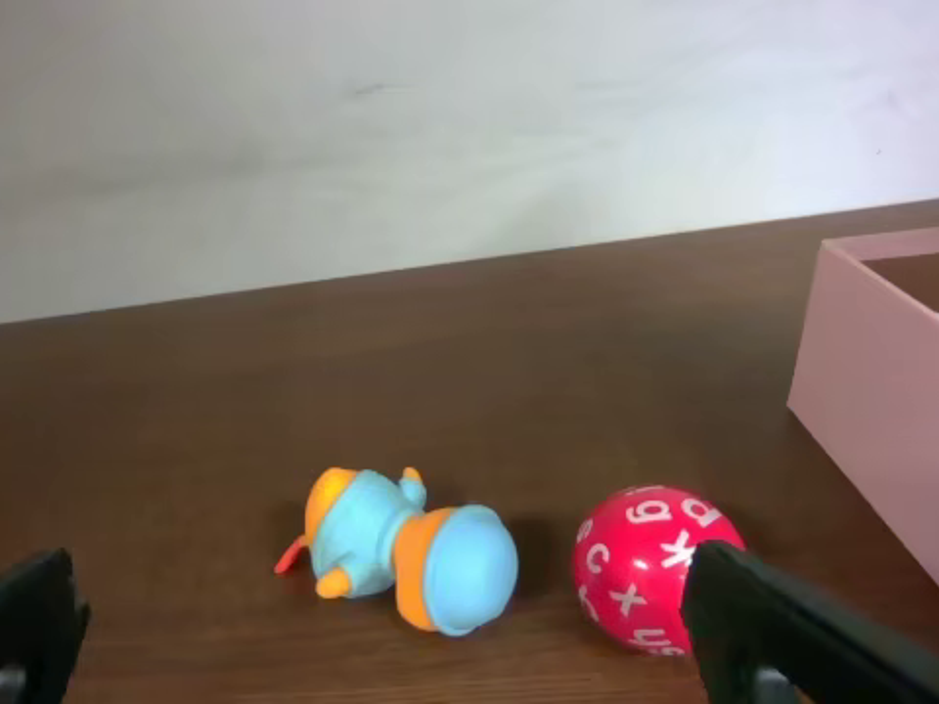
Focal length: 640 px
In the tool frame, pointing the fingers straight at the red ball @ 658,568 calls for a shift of 9.7 cm to the right and 9.7 cm down.
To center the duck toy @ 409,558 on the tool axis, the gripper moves 0.9 cm to the right and 12.2 cm down.
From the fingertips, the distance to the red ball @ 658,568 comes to 17.0 cm.
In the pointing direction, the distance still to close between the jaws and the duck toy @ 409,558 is 13.1 cm.
